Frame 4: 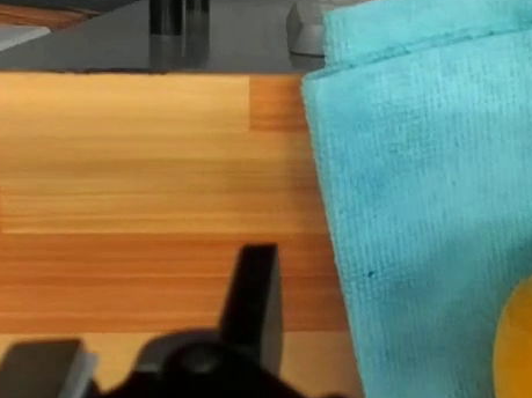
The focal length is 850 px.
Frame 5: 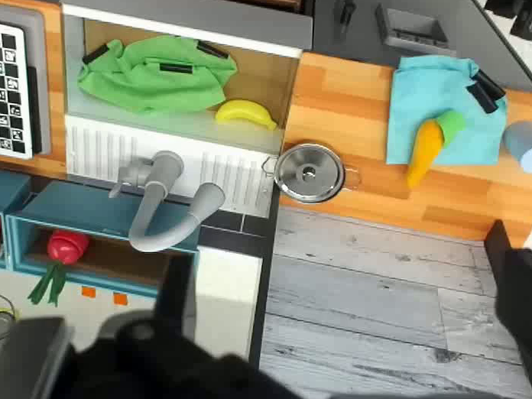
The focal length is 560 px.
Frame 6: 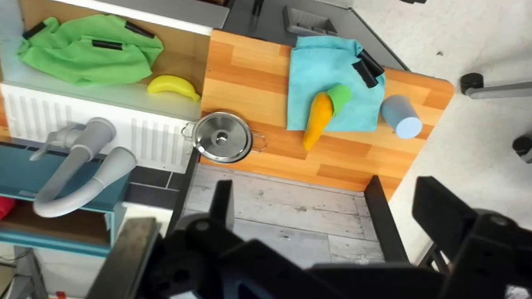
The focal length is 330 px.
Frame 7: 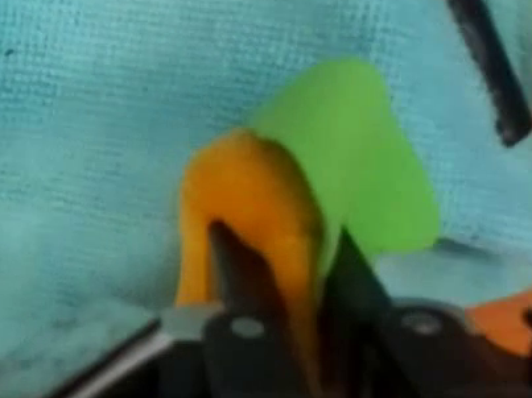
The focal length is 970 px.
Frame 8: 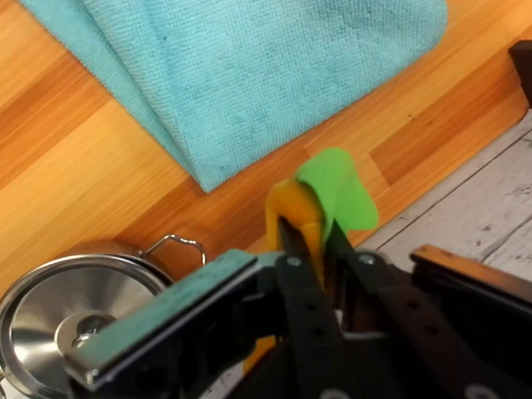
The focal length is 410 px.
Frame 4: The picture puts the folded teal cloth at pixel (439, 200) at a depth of 9 inches.
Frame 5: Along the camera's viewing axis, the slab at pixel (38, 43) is 32 inches out.
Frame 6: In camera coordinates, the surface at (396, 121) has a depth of 20 inches.
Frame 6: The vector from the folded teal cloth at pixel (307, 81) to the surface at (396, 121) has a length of 6 inches.
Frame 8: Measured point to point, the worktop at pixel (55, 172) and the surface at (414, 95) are 8 inches apart.
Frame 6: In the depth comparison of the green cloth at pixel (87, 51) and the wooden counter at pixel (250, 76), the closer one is the wooden counter.
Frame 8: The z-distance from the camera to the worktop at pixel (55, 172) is 8 inches.
